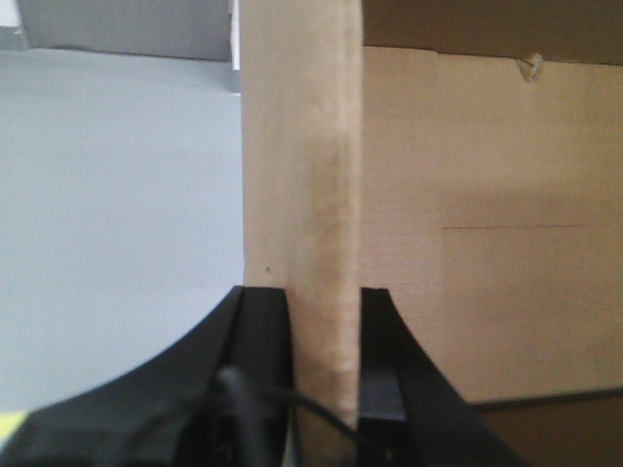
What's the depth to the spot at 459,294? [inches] Roughly 13.8 inches.
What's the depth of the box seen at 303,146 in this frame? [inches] About 3.5 inches.
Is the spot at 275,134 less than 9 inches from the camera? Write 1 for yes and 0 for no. 1
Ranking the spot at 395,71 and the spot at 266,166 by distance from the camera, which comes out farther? That's the spot at 395,71.
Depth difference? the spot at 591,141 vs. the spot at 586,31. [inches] I'd say 2.2 inches.
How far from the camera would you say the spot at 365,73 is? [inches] Close to 13.8 inches.
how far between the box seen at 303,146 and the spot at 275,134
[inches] The distance is about 1.2 inches.
